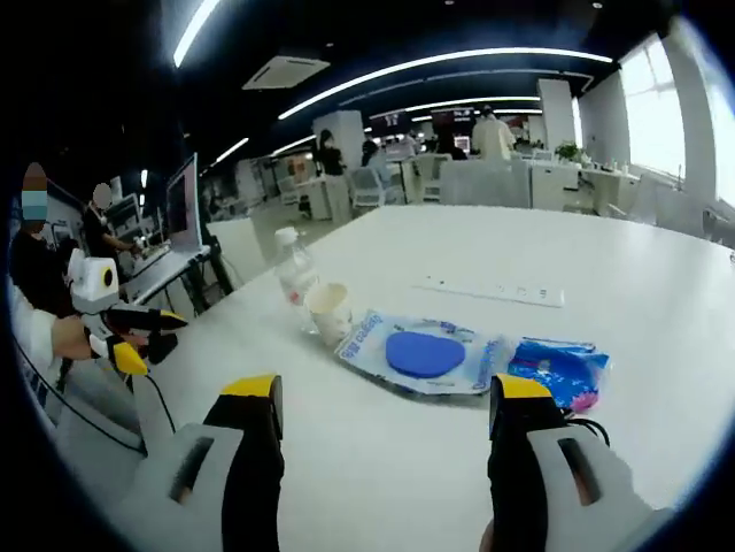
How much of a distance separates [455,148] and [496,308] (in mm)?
2538

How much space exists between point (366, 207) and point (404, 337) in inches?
109.85

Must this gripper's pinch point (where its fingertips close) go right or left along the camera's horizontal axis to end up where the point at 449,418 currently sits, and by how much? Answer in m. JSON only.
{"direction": "right", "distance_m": 0.062}

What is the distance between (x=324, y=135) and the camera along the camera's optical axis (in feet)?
9.999

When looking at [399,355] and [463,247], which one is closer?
[399,355]

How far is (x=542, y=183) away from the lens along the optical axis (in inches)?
89.23

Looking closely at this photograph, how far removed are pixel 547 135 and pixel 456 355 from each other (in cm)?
593.8

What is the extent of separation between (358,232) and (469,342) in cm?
60.5

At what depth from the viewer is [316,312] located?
1.003 feet

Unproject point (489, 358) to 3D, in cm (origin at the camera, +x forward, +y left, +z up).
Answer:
(24.9, -12.8, -10.4)

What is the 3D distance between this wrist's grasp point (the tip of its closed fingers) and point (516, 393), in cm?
6.8

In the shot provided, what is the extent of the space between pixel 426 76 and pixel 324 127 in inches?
101.04

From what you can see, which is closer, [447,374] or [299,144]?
[447,374]

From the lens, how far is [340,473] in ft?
0.570

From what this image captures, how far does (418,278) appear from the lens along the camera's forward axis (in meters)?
0.484

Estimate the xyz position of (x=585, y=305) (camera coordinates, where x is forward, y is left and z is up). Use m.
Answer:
(0.297, -0.345, -0.061)

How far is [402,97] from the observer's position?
4406 mm

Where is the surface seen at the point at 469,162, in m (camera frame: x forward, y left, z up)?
(1.027, -0.425, 0.509)

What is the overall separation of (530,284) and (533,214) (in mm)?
484

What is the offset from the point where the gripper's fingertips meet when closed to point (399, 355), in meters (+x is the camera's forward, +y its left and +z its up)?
(0.169, -0.013, -0.056)

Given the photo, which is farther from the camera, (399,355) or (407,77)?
(407,77)

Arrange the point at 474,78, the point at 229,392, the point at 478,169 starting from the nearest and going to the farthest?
the point at 229,392 → the point at 478,169 → the point at 474,78

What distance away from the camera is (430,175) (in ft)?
8.441

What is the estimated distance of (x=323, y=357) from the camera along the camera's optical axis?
33.2 centimetres

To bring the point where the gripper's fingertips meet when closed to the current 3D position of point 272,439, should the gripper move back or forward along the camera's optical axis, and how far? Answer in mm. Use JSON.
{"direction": "back", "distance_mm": 64}

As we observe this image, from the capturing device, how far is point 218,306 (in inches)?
20.78

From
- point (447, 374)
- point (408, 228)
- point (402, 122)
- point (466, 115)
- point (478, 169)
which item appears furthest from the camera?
point (402, 122)
